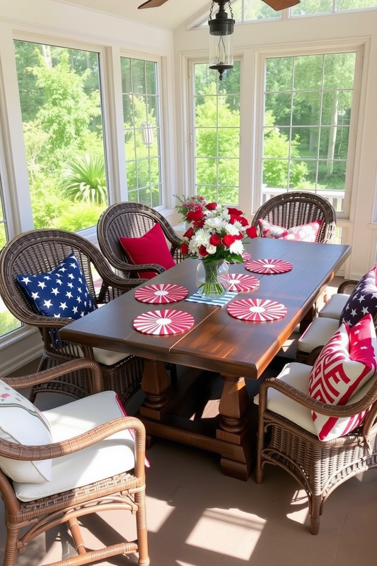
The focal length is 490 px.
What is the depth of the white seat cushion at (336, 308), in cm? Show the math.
Edges: (318, 316), (349, 295)
True span: about 23.6 cm
Span in the image = sqrt((349 - 318)^2 + (316 - 295)^2) = 37 px
Distance from the camera = focal length * true span / span in the image = 490 * 23.6 / 37 = 312.5 cm
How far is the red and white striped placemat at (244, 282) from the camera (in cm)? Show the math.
Edges: (228, 282), (259, 283)
True span: about 17.6 cm
Span in the image = sqrt((259 - 228)^2 + (283 - 282)^2) = 31 px
Distance from the camera = focal length * true span / span in the image = 490 * 17.6 / 31 = 278.2 cm
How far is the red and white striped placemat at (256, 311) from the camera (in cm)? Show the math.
Edges: (226, 310), (287, 310)
True span: about 29.5 cm
Span in the image = 287 - 226 = 61 px
Distance from the camera = focal length * true span / span in the image = 490 * 29.5 / 61 = 237.0 cm
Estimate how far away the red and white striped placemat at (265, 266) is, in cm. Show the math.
Edges: (244, 266), (292, 266)
True span: about 29.6 cm
Span in the image = 292 - 244 = 48 px
Distance from the camera = focal length * true span / span in the image = 490 * 29.6 / 48 = 302.2 cm
